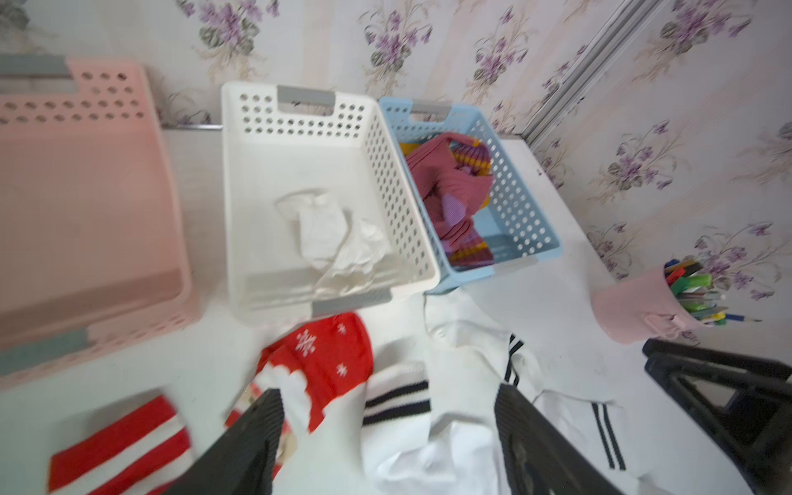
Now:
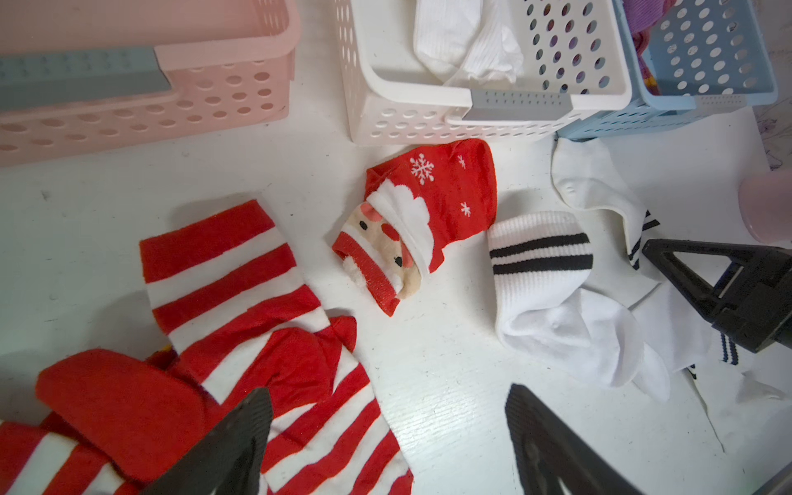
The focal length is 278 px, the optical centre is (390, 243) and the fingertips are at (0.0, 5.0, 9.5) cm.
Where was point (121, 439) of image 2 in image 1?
out of view
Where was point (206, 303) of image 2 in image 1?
out of view
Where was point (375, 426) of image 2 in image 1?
out of view
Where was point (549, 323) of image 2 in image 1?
[421, 463]
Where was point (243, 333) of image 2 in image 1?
out of view
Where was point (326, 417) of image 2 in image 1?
out of view
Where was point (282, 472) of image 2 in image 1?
out of view
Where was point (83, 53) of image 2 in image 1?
[37, 342]
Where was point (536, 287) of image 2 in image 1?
[389, 435]
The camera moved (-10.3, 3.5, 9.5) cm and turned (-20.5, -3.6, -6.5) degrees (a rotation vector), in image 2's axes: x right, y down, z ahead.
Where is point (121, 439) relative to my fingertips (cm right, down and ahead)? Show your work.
Same point in image 1: out of view, so can't triangulate
Depth by eye ≈ 13.7 cm
Right of the camera ≈ -13.3 cm
Down from the camera ≈ 9.0 cm
Offset = (right, down, depth) - fingertips = (-13.3, 9.0, 13.7) - (0.0, 5.0, 9.5) = (-13.3, 4.0, 4.2) cm
Would the fingertips close on that exact spot? no
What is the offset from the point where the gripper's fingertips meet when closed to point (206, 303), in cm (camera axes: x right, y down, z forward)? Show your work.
Same point in image 1: out of view, so can't triangulate
Depth by eye ≈ 16.4 cm
Right of the camera ≈ -10.9 cm
Down from the camera ≈ 3.3 cm
Offset = (right, down, depth) - fingertips = (-10.9, 3.3, 16.4) - (0.0, 5.0, 9.5) = (-10.9, -1.7, 6.9) cm
Would the fingertips close on that exact spot? no
